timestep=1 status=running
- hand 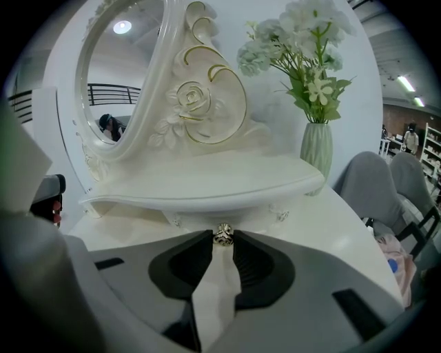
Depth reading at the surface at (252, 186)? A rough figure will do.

~7 cm

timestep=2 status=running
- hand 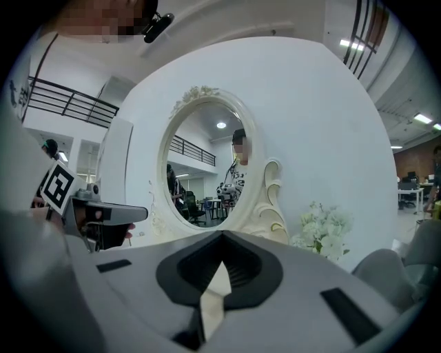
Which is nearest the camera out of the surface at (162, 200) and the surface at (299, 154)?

the surface at (299, 154)

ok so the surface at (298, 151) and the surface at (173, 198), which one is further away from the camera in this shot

the surface at (173, 198)

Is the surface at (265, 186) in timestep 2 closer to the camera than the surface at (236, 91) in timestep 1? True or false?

false

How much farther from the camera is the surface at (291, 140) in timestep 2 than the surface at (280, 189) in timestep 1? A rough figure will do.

21 cm

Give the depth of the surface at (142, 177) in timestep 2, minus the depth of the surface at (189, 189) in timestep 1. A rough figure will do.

51 cm

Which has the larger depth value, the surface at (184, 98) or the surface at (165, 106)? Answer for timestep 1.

the surface at (165, 106)

